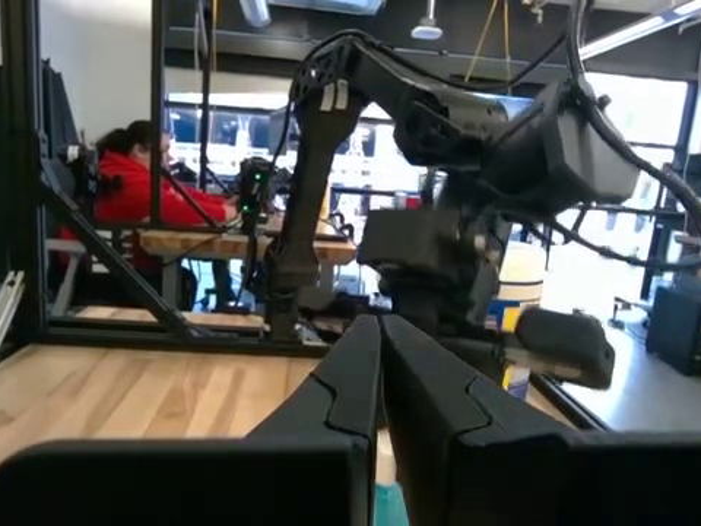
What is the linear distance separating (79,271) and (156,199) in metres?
0.38

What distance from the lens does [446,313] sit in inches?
10.85

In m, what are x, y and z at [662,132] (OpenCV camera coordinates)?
(3.057, -1.281, 4.638)

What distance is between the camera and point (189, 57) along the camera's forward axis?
3.57 meters

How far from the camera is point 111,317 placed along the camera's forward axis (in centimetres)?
76.7

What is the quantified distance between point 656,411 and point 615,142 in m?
2.66

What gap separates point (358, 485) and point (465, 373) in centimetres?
4.5

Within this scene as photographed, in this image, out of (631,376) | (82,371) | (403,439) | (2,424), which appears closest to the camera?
(403,439)

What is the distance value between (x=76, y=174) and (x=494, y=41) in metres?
3.75

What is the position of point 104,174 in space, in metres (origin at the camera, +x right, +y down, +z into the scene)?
(-0.993, -0.357, 1.882)

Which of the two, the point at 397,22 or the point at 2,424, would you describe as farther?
the point at 397,22

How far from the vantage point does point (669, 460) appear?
3.5cm

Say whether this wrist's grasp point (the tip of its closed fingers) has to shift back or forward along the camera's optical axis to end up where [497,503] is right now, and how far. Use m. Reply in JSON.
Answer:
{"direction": "back", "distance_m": 0.059}

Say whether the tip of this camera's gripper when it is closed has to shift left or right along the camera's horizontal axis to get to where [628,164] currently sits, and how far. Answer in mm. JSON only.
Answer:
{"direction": "right", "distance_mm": 151}

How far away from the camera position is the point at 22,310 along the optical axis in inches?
25.56

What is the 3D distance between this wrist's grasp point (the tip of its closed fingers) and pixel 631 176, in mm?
234

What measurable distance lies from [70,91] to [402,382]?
415.1 centimetres

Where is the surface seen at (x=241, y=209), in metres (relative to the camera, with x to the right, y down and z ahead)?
(-0.422, -0.207, 1.828)

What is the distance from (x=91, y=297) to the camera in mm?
1683

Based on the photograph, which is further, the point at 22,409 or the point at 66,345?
the point at 66,345

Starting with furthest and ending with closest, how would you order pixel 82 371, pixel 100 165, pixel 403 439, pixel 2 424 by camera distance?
pixel 100 165
pixel 82 371
pixel 2 424
pixel 403 439

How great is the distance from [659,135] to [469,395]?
5626mm

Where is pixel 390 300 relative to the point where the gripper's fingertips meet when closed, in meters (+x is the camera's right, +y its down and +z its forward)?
(0.016, 0.005, 0.181)

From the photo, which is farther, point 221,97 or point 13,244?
point 221,97

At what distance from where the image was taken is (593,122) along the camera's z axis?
0.26 m

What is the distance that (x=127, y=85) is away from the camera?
3435 millimetres

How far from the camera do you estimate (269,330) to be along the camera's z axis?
71.5 centimetres
